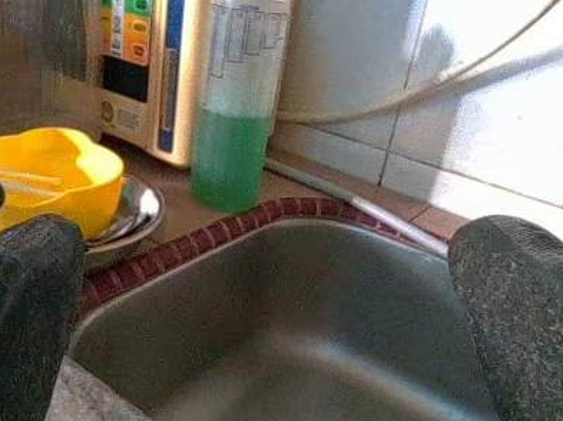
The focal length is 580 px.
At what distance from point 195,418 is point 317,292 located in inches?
6.12

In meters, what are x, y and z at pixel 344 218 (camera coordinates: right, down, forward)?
(0.054, 0.007, 0.521)

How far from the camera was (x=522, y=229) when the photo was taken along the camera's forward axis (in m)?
0.090

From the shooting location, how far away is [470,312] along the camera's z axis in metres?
0.096

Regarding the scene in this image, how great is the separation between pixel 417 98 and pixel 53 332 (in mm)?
507

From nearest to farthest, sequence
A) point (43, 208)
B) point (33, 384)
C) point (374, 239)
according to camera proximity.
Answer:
1. point (33, 384)
2. point (43, 208)
3. point (374, 239)

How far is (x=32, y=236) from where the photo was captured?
86 mm

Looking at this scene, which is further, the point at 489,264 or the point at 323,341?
the point at 323,341

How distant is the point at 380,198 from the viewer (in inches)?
22.02

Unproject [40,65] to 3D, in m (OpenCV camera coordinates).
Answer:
(-0.211, -0.127, 0.484)

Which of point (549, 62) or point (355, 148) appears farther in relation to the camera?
point (355, 148)

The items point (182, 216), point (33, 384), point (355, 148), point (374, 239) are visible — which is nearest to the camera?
point (33, 384)

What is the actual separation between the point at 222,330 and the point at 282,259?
0.267 ft

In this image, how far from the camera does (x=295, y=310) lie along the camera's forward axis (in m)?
0.533

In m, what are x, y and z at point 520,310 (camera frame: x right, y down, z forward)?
(0.032, 0.013, 0.081)

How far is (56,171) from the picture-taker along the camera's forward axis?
41.1cm

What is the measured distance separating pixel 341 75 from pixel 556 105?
194 mm

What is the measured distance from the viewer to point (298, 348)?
53.9cm

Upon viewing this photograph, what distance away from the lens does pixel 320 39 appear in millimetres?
585

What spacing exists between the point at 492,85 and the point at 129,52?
31.3 centimetres

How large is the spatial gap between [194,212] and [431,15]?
0.276 m

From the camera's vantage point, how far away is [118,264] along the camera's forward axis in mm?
369
